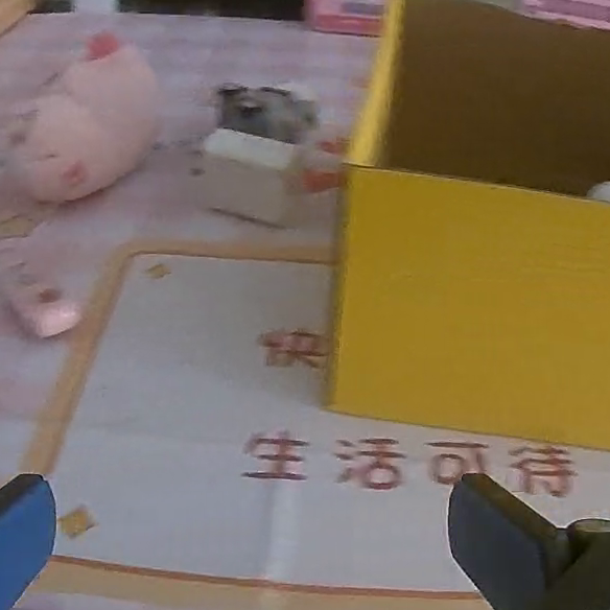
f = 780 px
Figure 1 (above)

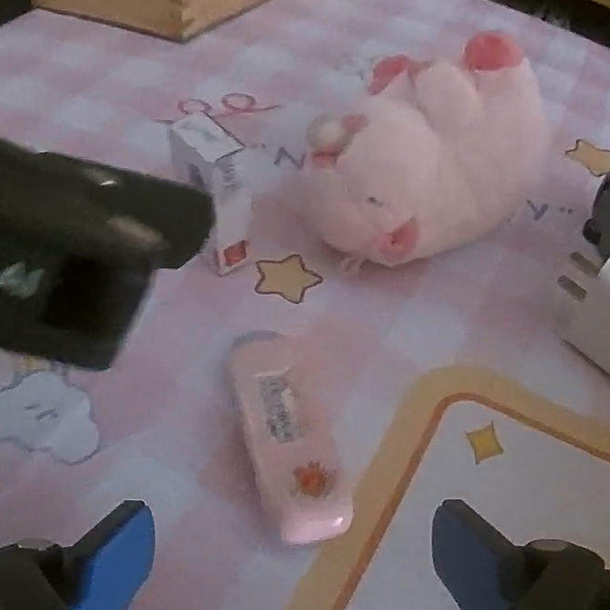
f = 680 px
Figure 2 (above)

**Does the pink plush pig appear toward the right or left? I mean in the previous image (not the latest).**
Left.

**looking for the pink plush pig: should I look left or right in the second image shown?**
Right.

